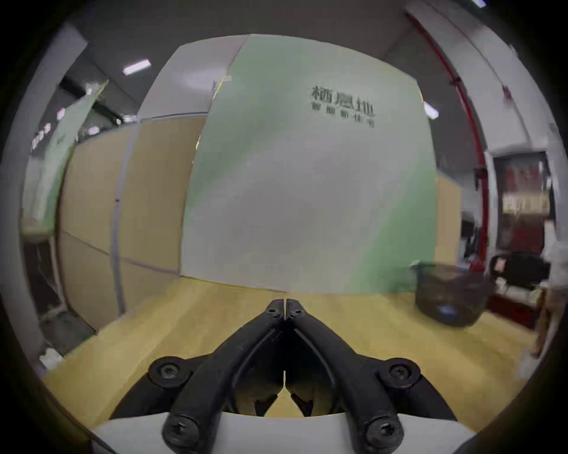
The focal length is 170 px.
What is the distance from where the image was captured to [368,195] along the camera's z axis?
58.3 centimetres

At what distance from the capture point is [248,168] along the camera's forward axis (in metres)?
0.546

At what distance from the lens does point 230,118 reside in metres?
0.526

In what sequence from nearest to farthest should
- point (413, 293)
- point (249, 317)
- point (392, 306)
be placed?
point (249, 317) < point (392, 306) < point (413, 293)

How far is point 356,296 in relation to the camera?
54.2 cm

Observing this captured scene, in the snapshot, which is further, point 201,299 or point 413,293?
point 413,293

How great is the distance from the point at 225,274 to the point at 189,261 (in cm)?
14.7

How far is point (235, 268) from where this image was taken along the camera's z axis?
568 millimetres

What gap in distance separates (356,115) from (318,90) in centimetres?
19.0

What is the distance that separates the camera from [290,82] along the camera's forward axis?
0.531m

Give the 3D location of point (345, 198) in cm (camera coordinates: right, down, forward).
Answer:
(22.2, -10.8, 57.8)

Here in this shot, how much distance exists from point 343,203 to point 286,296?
371mm

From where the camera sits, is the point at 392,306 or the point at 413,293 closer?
the point at 392,306

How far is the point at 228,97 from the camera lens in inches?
20.37

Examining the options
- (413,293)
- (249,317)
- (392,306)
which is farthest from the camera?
(413,293)

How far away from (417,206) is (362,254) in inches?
14.04

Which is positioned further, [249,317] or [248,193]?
[248,193]

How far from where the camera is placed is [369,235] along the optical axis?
593mm

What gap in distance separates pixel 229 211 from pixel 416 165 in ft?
2.748

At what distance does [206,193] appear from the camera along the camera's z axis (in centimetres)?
54.1

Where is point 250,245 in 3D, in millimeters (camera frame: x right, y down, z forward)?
(-114, 60, 565)

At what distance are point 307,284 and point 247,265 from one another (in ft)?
0.740

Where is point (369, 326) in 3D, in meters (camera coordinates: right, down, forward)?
(0.220, 0.255, 0.352)
